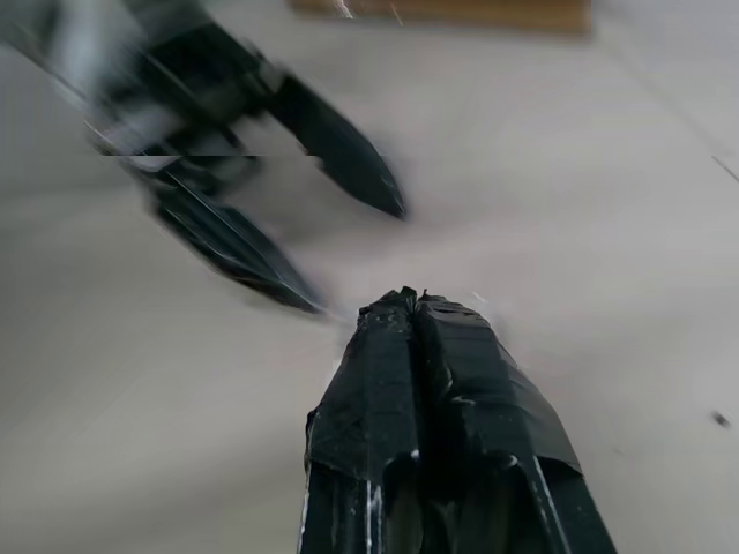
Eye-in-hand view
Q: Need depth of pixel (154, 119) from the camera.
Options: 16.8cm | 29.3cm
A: 16.8cm
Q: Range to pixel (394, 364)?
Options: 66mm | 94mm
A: 66mm
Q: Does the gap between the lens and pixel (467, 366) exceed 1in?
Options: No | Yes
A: Yes
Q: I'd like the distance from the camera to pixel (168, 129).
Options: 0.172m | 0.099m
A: 0.172m
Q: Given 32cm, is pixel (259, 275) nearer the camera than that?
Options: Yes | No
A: Yes
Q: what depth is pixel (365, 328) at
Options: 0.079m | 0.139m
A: 0.079m
